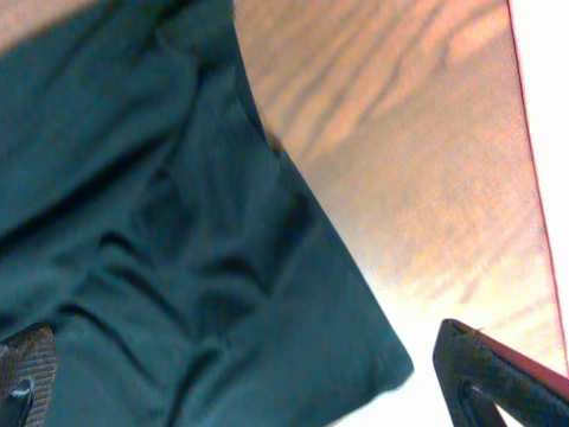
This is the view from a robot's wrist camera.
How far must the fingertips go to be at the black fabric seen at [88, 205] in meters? 0.206
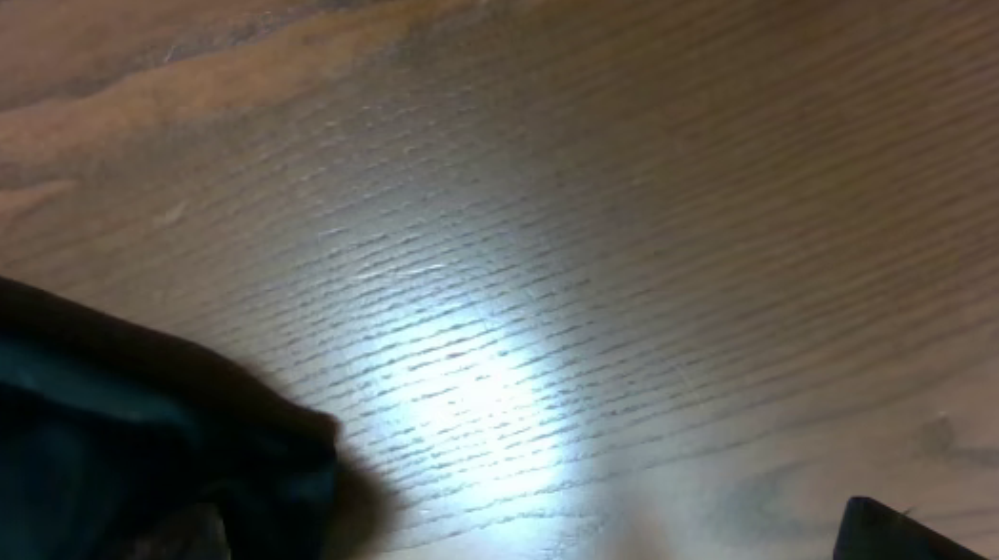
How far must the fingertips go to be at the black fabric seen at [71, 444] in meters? 0.180
